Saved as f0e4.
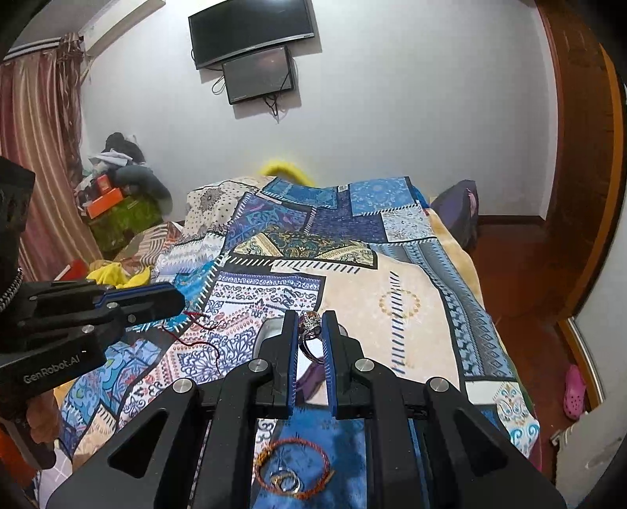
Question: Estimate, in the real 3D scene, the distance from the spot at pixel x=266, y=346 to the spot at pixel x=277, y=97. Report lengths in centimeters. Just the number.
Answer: 145.9

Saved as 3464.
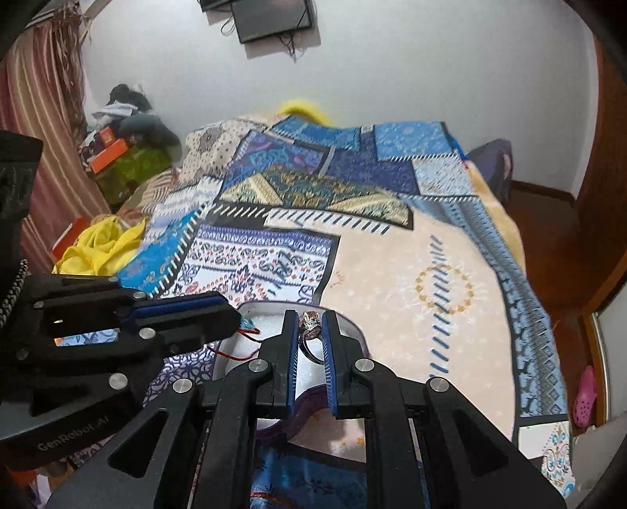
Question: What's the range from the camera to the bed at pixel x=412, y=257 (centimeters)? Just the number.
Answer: 21.7

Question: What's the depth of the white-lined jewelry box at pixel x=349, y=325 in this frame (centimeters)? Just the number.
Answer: 14.9

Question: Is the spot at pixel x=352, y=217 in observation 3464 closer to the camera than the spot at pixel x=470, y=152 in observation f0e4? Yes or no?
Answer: Yes.

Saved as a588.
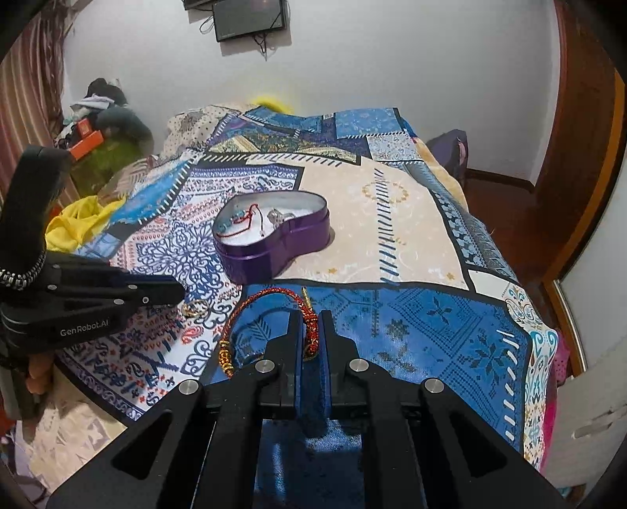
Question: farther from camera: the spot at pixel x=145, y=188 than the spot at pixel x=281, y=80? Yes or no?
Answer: No.

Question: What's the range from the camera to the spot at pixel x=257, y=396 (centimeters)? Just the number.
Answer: 6.5

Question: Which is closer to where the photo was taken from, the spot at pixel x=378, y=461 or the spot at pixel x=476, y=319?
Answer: spot at pixel x=378, y=461

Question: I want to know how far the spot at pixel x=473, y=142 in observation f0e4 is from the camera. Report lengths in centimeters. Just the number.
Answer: 116.9

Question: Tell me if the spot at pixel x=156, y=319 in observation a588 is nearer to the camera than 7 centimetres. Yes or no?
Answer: No.

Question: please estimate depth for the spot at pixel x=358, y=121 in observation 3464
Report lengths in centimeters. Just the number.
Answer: 118.3

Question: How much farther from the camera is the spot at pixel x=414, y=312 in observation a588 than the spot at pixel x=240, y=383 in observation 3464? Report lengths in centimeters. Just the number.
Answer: 7.1

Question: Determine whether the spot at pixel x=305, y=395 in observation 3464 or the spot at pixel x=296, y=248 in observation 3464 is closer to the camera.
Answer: spot at pixel x=305, y=395 in observation 3464

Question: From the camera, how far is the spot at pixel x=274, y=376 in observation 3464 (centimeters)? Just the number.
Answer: 7.5

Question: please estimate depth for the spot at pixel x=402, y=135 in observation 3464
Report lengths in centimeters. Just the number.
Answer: 54.5

